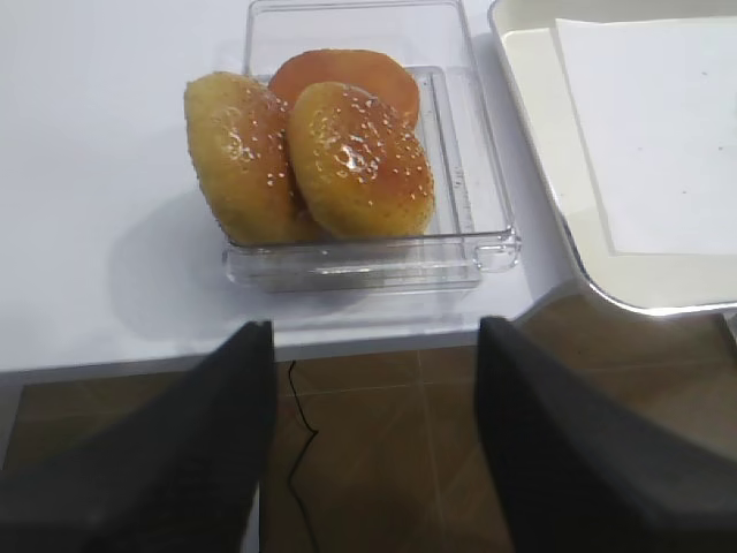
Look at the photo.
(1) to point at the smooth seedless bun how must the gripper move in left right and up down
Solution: 14 millimetres left and 45 millimetres up, roughly.
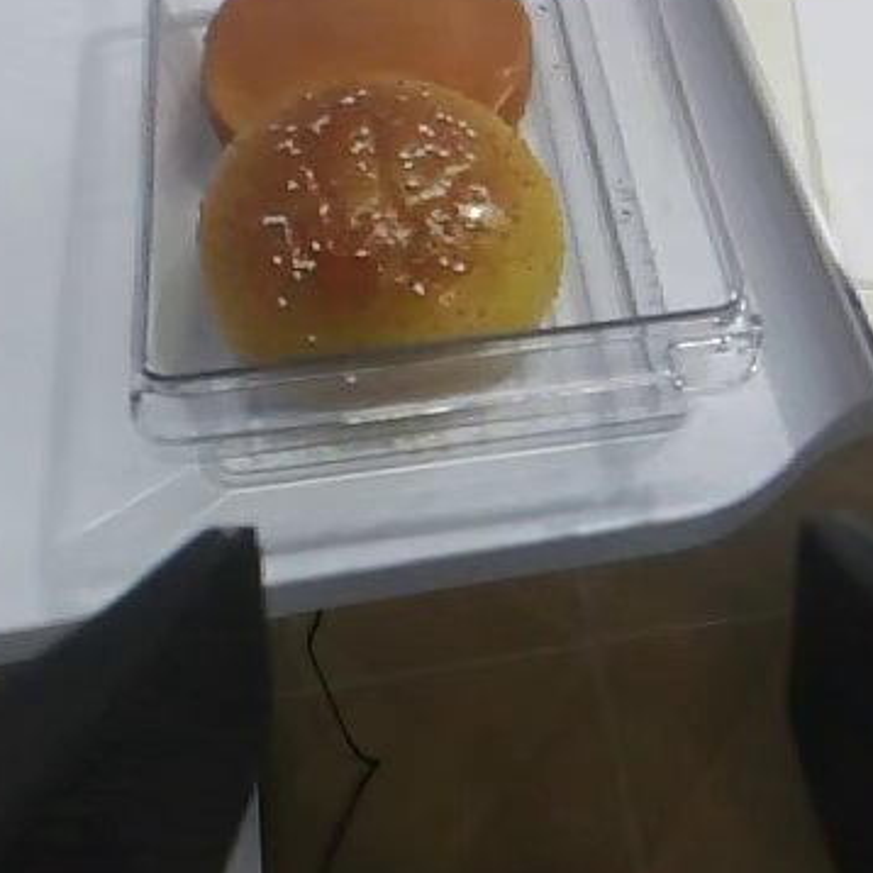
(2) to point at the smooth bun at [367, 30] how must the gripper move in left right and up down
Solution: 41 millimetres left and 37 millimetres up, roughly.
